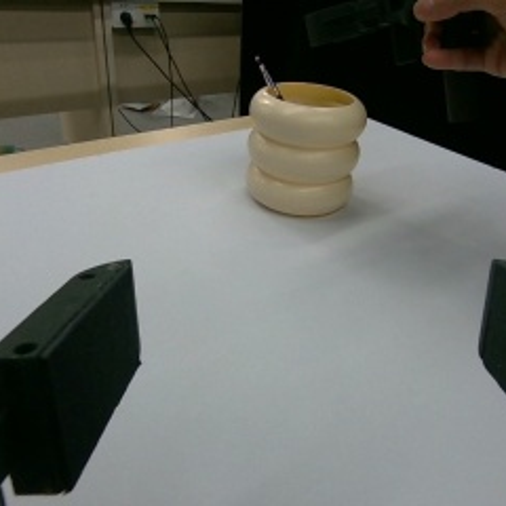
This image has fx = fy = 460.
| the cream holder measured width | 3.8 in |
| the cream holder distance from lens | 14.4 in |
